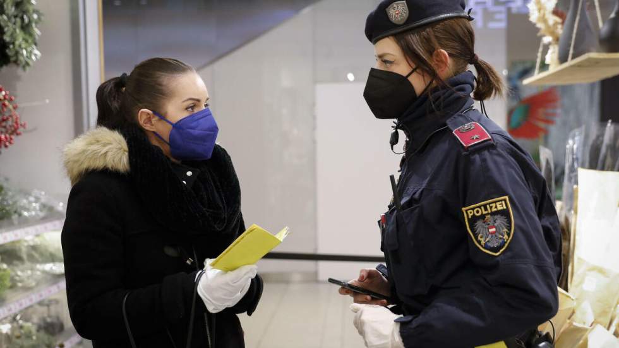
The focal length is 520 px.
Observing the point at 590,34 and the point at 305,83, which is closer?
the point at 590,34

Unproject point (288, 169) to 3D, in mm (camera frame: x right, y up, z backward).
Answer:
(-157, 34, -4000)

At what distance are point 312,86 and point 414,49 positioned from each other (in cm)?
277

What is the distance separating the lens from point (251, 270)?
147 cm

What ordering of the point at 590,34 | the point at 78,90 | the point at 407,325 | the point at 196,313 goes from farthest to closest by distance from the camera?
the point at 78,90, the point at 590,34, the point at 196,313, the point at 407,325

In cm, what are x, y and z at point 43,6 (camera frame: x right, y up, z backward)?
(-168, 106, -331)

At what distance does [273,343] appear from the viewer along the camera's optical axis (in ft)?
11.9

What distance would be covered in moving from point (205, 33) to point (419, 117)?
3.08m

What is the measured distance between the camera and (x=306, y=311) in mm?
3873

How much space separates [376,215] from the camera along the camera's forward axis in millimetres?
3857

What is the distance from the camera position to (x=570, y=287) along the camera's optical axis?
1979 mm

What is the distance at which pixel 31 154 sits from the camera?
3.35m

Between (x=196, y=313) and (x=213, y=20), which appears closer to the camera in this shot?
(x=196, y=313)

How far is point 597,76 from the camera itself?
2674 millimetres

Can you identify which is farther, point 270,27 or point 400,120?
point 270,27

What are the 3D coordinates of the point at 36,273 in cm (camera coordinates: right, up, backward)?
(-148, -54, -285)

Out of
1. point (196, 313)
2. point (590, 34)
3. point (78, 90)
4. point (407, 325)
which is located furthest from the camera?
point (78, 90)

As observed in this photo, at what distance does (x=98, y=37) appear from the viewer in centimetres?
354

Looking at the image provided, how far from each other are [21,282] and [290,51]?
2.37m

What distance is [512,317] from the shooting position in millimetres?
1005

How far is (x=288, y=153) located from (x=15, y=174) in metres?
1.85

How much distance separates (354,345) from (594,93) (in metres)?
2.38

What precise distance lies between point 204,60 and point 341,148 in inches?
49.1
